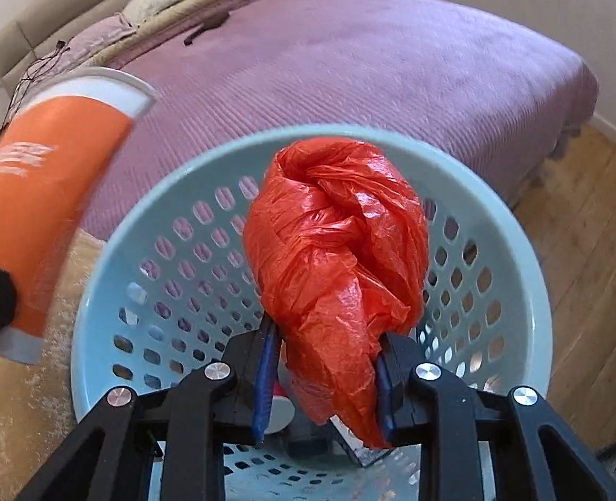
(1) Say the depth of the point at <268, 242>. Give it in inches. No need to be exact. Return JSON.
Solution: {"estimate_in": 4}
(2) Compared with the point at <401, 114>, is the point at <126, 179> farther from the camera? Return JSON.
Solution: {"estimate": true}
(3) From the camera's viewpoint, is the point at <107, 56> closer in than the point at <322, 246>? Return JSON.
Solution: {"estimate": false}
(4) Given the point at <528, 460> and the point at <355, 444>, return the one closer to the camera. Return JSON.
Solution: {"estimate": "point at <528, 460>"}
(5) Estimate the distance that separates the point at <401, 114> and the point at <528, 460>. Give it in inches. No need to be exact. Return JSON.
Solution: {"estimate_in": 20}
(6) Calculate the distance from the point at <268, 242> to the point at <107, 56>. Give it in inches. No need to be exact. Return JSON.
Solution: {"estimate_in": 60}
